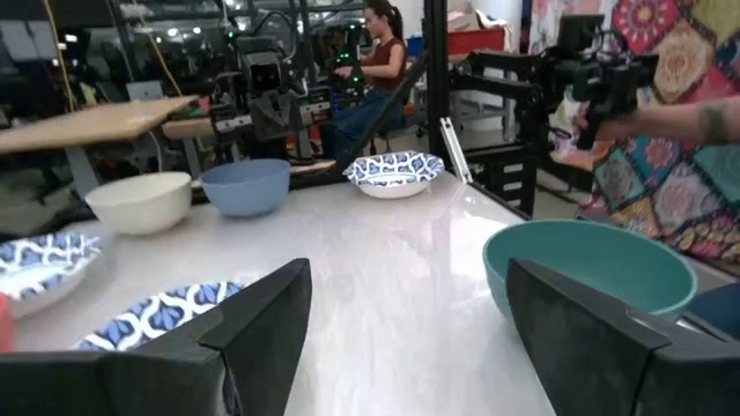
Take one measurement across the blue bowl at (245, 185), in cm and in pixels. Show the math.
Physical size ≈ 13.2 cm
Edges: (206, 193), (288, 183)
Size in the image = √((288 − 206)² + (193 − 183)²) = 83 px
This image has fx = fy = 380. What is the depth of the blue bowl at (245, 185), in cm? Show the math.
Depth = focal length × physical size ÷ size in the image = 380 × 13.2 ÷ 83 = 60.4 cm
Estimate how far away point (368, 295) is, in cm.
42.0
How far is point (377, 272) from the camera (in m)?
0.47
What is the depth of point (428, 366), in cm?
31.4
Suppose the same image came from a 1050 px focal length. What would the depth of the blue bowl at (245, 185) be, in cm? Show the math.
Depth = focal length × physical size ÷ size in the image = 1050 × 13.2 ÷ 83 = 167.0 cm
